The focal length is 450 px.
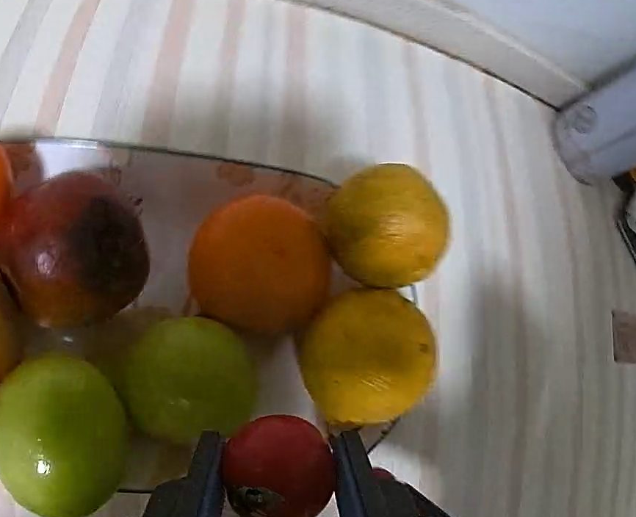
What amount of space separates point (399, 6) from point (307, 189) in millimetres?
192

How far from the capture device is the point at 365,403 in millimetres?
179

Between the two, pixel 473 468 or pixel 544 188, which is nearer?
pixel 473 468

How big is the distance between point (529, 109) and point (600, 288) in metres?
0.180

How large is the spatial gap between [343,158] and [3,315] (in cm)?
21.0

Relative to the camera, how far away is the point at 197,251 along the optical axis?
0.606ft

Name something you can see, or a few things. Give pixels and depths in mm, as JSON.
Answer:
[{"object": "small red tomato", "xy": [279, 470], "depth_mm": 93}, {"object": "dark red fruit", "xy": [72, 249], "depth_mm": 141}, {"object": "striped tablecloth", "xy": [529, 266], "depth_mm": 325}]

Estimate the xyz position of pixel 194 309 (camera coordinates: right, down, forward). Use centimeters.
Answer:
(-6.0, 2.4, 21.2)

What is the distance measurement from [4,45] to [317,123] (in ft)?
0.691

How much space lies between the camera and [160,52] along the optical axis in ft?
0.820

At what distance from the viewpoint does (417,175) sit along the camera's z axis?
19.5 centimetres

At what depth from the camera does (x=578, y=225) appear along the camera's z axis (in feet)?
1.217

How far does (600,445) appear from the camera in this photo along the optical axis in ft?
1.061

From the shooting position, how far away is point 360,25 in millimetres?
321

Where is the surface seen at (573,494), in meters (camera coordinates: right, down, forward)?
(0.223, 0.187, 0.298)

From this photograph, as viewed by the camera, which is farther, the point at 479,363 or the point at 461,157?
the point at 461,157

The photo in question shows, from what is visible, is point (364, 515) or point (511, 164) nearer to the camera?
point (364, 515)

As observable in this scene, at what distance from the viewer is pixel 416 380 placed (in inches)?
7.14
